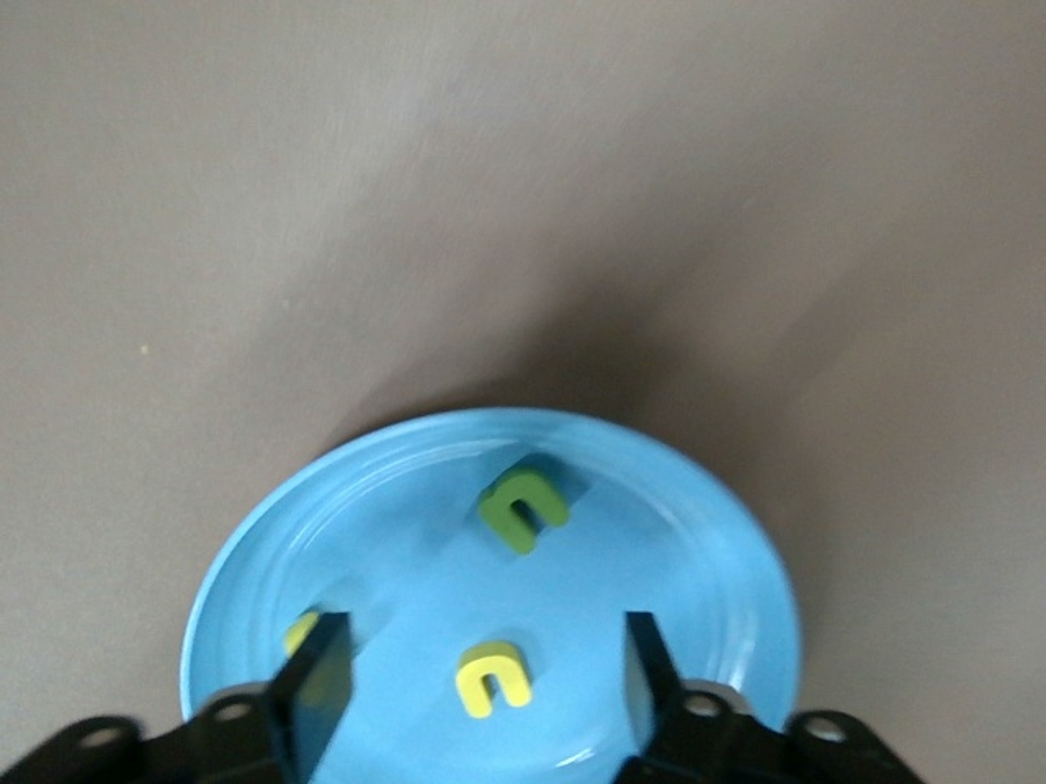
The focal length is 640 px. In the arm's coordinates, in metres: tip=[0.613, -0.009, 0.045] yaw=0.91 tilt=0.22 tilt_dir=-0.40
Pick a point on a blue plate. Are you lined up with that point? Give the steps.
Blue plate: pixel (376, 531)
Going straight down, the gripper lands at: (487, 543)
Error right in the picture ~ -0.036 m
Error up in the picture ~ 0.007 m
Picture right, in the arm's axes = (cos(yaw), sin(yaw)) = (cos(0.91), sin(0.91)) = (0.614, 0.790)
Picture up, in the arm's axes = (-sin(yaw), cos(yaw)) = (-0.790, 0.614)
Move = error right * picture right + error up * picture up = -0.036 * (0.614, 0.790) + 0.007 * (-0.790, 0.614) = (-0.028, -0.024) m
New position = tip + move = (0.613, -0.009) + (-0.028, -0.024) = (0.585, -0.033) m
Distance to move = sqrt((-0.028)**2 + (-0.024)**2) = 0.037 m
Lined up (within 0.02 m)? 0.037 >= 0.02, so no
